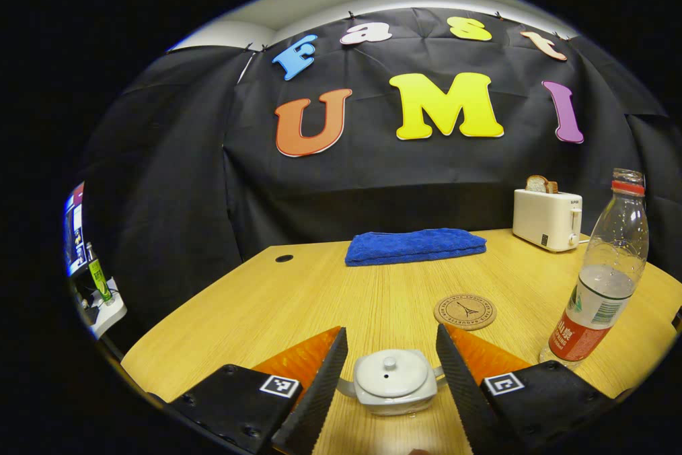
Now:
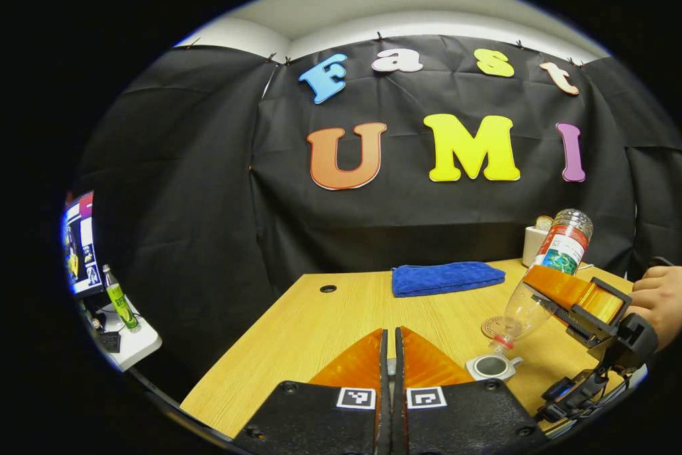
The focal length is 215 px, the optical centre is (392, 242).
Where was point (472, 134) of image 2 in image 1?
[444, 90]
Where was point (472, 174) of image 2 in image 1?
[446, 130]
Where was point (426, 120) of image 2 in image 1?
[392, 81]
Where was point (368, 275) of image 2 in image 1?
[332, 245]
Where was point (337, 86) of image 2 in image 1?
[306, 62]
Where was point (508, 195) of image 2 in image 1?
[491, 152]
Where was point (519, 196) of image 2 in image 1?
[504, 153]
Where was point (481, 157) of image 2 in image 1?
[455, 112]
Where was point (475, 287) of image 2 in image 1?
[445, 256]
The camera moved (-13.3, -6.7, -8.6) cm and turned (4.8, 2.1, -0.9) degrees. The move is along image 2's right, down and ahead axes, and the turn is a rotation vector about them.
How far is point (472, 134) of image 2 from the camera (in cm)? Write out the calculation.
In image 1: (444, 90)
Lens distortion: too large to triangulate
Estimated depth ~ 66.1 cm
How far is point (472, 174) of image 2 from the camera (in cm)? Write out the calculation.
In image 1: (446, 130)
Lens distortion: too large to triangulate
Estimated depth ~ 69.0 cm
